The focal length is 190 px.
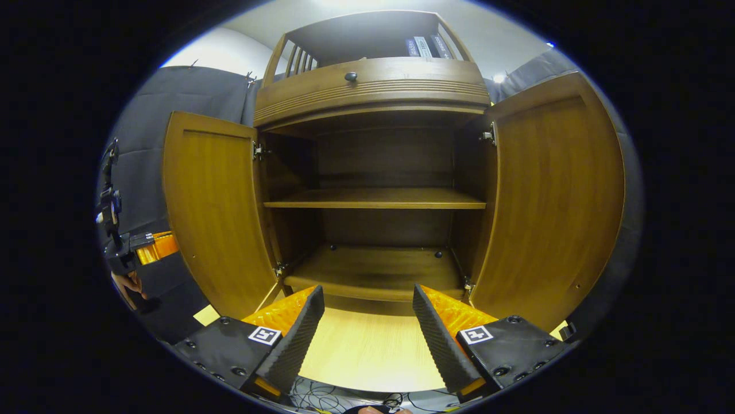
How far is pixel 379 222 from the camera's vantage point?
0.76 meters

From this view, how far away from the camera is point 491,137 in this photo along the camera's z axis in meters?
0.32

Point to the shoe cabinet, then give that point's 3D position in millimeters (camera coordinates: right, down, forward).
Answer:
[372, 173], at (16, -171, 714)

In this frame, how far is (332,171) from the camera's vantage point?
73.9 centimetres

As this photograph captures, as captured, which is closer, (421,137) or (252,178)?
(252,178)

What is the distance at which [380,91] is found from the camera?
31.2 centimetres

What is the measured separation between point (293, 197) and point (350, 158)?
302 mm

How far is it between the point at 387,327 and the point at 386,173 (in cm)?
60.6

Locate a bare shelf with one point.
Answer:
(372,198)

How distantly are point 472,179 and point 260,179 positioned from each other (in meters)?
0.61

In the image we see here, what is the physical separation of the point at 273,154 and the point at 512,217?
64.8 cm

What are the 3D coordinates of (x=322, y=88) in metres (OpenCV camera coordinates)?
(-0.106, -0.321, 0.327)

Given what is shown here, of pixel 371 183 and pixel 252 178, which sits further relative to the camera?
pixel 371 183

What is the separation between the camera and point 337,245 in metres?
0.78

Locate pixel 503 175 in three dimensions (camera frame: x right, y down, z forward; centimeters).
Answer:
(28.2, -8.5, 30.3)

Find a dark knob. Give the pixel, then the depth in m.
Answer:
[350, 75], 0.297 m

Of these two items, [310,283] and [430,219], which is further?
[430,219]

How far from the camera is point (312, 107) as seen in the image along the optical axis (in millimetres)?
351

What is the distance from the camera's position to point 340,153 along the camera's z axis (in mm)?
710

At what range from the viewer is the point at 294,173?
61.3 centimetres
